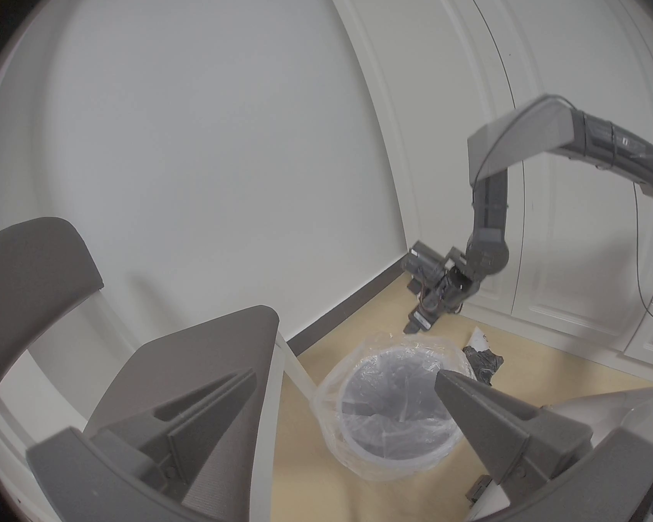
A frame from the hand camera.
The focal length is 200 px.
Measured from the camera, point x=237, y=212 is 589 millimetres away.
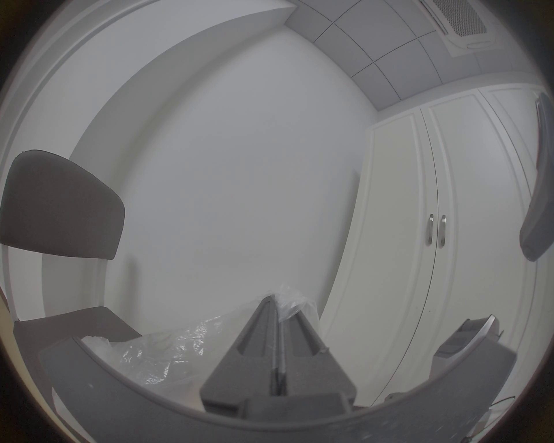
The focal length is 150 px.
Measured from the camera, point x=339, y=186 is 962 millimetres away.
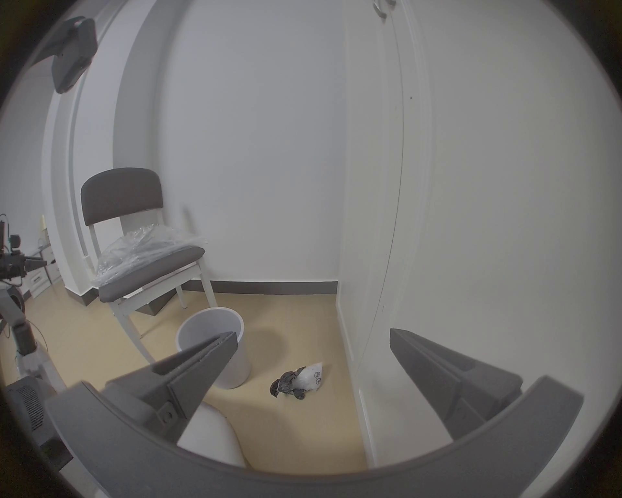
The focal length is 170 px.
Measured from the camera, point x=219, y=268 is 940 millimetres away.
